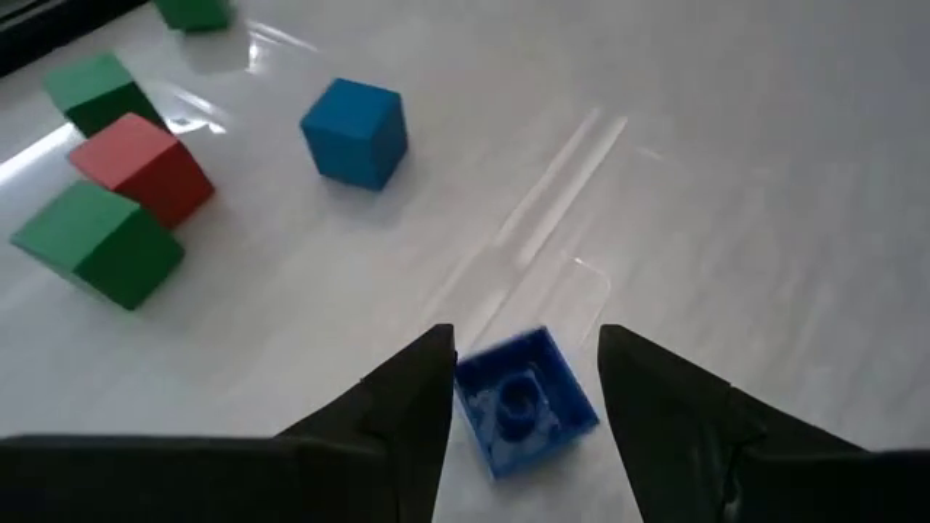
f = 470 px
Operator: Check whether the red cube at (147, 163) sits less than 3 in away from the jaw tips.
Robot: No
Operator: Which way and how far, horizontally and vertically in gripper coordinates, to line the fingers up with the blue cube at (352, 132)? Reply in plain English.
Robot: Aligning the claw with the blue cube at (352, 132) in the gripper's own frame takes 5.4 cm left and 4.2 cm up.
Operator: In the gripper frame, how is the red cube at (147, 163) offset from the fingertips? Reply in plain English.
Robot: The TCP reaches the red cube at (147, 163) after a tool-frame translation of 12.8 cm left, 3.3 cm up and 7.6 cm forward.
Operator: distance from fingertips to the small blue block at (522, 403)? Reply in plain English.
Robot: The small blue block at (522, 403) is located 4.4 cm from the end effector's fingertips.
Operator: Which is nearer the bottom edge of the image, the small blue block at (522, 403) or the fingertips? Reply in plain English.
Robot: The small blue block at (522, 403) is closer to the bottom edge than the fingertips.
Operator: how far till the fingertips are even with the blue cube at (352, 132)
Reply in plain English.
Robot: Along where the gripper points, the separation between its tips and the blue cube at (352, 132) is 8.5 cm.
